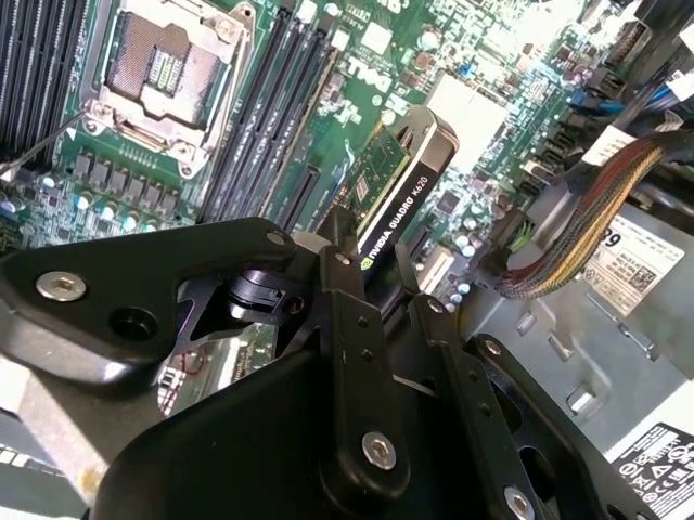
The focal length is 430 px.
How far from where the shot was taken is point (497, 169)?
26.7cm

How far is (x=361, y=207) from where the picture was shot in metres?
0.144

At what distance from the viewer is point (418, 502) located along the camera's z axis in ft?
0.216

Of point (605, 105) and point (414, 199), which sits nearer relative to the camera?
point (414, 199)

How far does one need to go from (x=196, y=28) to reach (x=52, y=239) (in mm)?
164

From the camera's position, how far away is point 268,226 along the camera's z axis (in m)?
0.114

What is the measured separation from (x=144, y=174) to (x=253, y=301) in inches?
7.39

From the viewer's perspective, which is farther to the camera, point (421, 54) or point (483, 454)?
point (421, 54)

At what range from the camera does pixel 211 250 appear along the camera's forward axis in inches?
3.62

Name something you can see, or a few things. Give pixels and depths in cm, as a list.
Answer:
- gpu [398,184]: 13.2 cm

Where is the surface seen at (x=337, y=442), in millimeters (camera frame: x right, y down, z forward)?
(-1, 27, 62)

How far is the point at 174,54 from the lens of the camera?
227 millimetres

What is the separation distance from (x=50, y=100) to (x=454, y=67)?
0.225 m

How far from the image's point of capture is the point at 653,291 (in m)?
0.189

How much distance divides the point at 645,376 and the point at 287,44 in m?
0.231

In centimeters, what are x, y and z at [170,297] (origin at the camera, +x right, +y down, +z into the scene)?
(-3.0, 0.7, 7.4)

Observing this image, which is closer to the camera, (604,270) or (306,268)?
(306,268)

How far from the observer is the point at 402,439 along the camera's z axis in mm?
68
